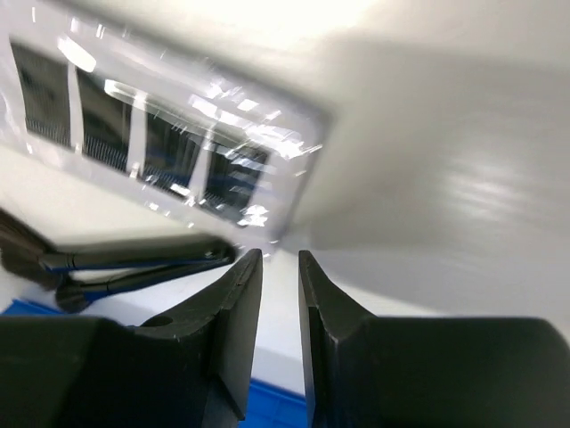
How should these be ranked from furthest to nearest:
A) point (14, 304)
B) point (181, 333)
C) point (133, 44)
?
point (14, 304) → point (133, 44) → point (181, 333)

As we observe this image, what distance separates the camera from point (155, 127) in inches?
5.45

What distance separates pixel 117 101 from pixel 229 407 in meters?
0.12

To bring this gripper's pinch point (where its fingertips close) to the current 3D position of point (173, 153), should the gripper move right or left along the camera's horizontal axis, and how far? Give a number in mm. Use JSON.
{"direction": "left", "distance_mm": 44}

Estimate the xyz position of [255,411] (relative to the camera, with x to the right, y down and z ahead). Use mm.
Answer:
(-26, 140, 243)

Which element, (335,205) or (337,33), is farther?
(335,205)

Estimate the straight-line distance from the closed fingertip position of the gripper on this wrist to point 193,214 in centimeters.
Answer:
4.7

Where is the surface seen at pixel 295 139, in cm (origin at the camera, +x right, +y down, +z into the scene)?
(0.1, -2.5, 12.3)

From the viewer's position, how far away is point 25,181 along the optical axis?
19.1 cm

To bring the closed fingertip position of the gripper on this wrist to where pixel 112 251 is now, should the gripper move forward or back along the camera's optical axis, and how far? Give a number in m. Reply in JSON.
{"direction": "forward", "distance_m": 0.053}

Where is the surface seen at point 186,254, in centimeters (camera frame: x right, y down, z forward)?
(-5.2, 2.1, 17.1)

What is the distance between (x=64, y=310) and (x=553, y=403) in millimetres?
304

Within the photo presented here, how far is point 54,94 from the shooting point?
0.14 meters

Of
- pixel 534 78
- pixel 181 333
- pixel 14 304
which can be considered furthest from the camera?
pixel 14 304

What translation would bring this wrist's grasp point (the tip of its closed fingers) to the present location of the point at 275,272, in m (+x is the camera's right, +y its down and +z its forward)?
(-0.003, 0.011, 0.023)

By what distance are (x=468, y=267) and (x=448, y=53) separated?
3.18 inches

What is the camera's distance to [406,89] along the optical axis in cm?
10.2

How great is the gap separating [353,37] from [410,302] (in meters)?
0.11

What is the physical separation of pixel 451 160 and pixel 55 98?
6.19 inches

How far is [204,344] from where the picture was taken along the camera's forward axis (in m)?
0.07

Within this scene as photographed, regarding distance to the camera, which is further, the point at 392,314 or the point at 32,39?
the point at 392,314

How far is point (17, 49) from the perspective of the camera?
13.6 centimetres

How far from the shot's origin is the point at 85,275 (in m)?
0.24

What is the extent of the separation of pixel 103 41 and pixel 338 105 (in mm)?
86

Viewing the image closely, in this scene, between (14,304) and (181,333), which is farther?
(14,304)

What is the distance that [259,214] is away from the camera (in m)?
0.15

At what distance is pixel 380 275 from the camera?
0.496ft
